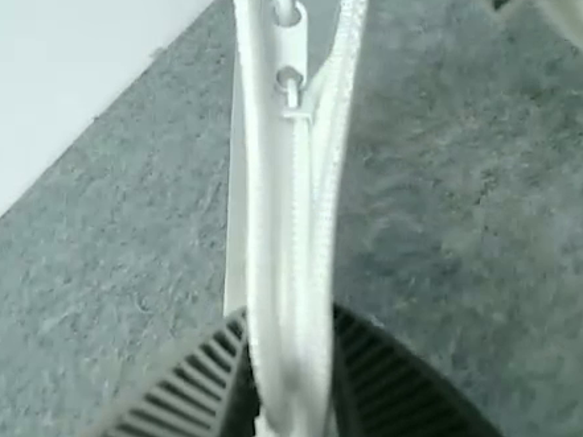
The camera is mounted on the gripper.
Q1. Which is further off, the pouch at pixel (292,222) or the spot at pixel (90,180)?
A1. The farther one is the spot at pixel (90,180).

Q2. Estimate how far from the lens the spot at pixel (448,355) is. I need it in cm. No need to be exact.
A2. I'd say 23 centimeters.

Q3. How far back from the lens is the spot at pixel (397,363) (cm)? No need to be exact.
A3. About 10 centimeters.

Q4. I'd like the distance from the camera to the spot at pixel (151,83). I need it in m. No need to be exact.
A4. Looks like 0.38 meters.

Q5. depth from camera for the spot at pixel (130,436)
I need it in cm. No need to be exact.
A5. 9 centimeters.

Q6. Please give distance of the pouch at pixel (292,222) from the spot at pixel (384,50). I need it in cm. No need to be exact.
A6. ~22 centimeters

